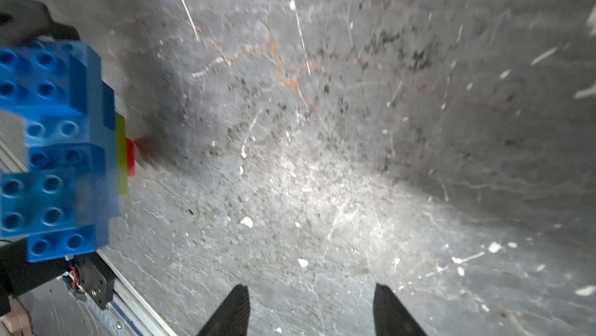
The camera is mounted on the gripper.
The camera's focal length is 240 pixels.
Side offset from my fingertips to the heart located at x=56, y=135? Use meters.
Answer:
0.147 to the left
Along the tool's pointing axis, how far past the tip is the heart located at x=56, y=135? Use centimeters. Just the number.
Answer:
6.3
